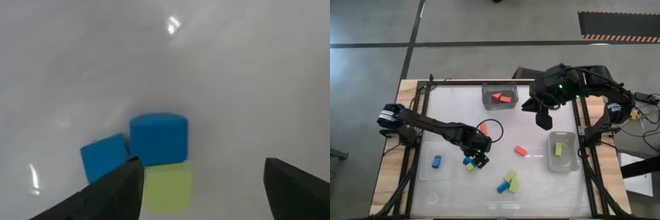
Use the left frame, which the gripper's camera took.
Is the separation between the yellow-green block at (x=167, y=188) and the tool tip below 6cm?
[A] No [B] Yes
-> A
